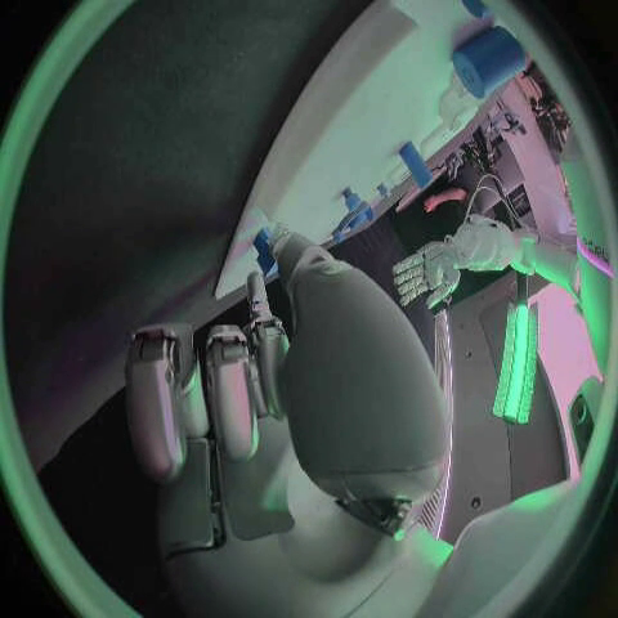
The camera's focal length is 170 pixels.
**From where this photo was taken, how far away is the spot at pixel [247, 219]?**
Approximately 104 mm.

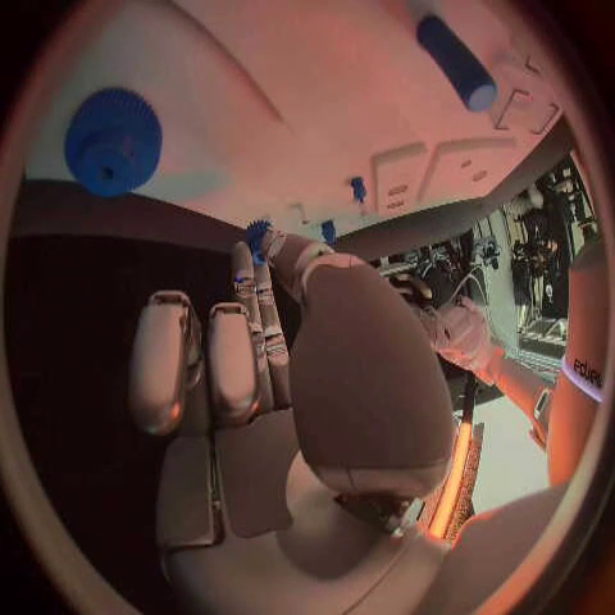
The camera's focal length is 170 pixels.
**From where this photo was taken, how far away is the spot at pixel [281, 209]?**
Approximately 193 mm.

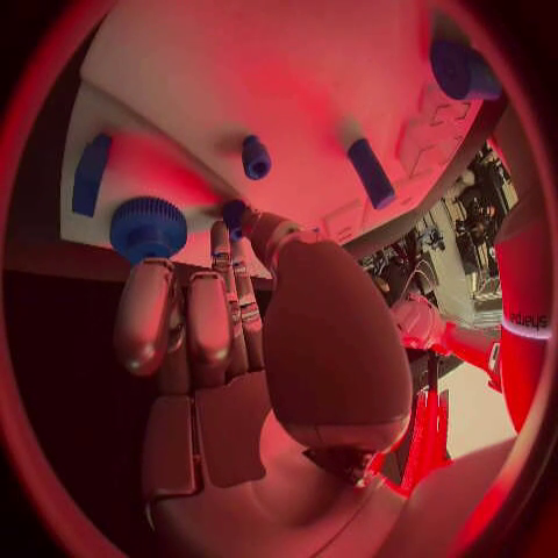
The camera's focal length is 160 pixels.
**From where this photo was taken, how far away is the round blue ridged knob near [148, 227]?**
Approximately 86 mm.

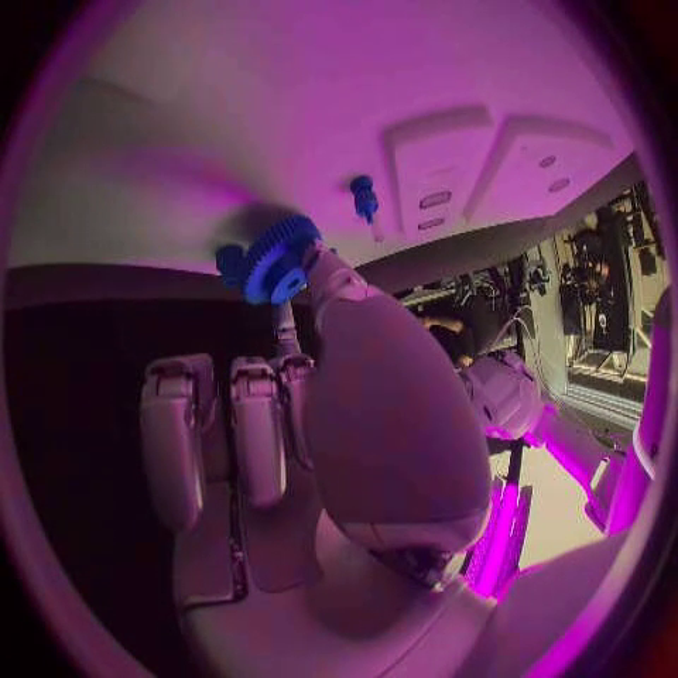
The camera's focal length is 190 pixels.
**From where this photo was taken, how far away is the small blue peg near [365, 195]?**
Approximately 101 mm.

